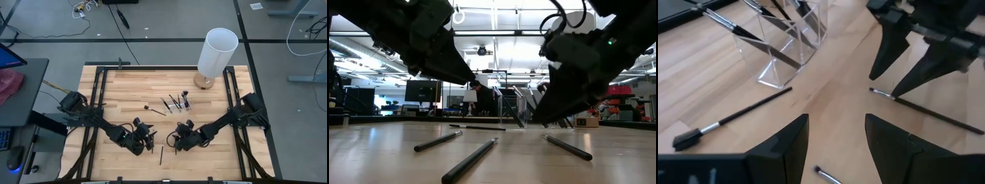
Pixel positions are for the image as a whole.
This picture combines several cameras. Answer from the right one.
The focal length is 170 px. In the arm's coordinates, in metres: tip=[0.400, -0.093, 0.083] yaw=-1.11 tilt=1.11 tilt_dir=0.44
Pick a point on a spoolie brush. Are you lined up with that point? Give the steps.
Spoolie brush: at (729, 120)
Spot straight below the gripper: (829, 169)
Offset right in the picture ≈ -0.127 m
Offset up in the picture ≈ 0.060 m
Picture right, in the arm's axes = (cos(yaw), sin(yaw)) = (cos(-1.11), sin(-1.11)) = (0.445, -0.896)
Picture up, in the arm's axes = (-sin(yaw), cos(yaw)) = (0.896, 0.445)
Move = offset right · picture right + offset up · picture up = -0.127 · (0.445, -0.896) + 0.060 · (0.896, 0.445) = (-0.003, 0.140) m
Target = tip + move = (0.400, -0.093) + (-0.003, 0.140) = (0.397, 0.047) m
Distance to move = √((-0.003)² + 0.140²) = 0.140 m
Lined up (within 0.02 m)? 0.140 ≥ 0.02, so no
